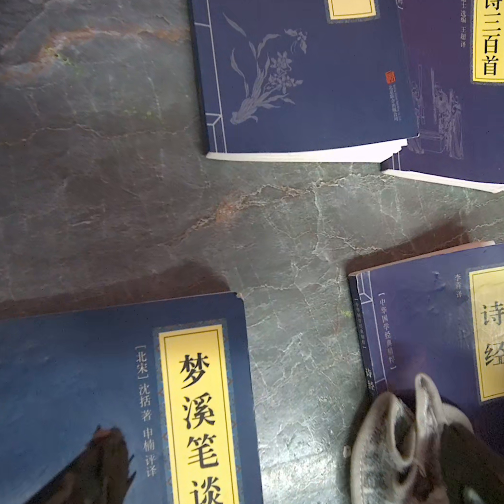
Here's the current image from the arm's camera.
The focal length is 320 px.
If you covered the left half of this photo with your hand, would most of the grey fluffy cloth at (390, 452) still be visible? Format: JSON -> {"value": "yes"}
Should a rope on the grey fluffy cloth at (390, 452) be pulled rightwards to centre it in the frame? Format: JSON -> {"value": "no"}
